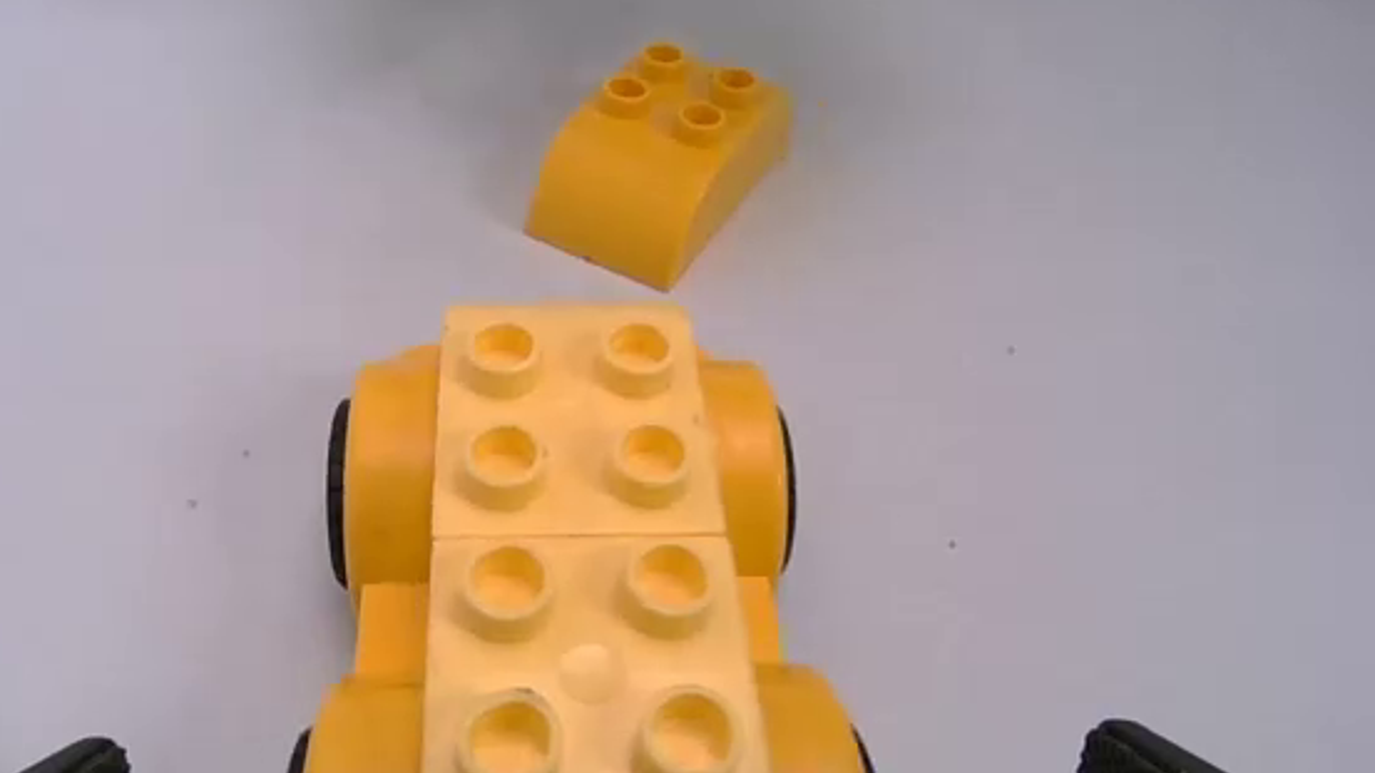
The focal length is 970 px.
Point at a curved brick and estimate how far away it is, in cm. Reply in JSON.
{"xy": [660, 167], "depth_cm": 18.0}
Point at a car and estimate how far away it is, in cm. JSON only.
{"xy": [575, 662], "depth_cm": 9.4}
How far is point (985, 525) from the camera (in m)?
0.158
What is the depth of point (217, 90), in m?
0.220
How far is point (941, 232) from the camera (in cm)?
20.7
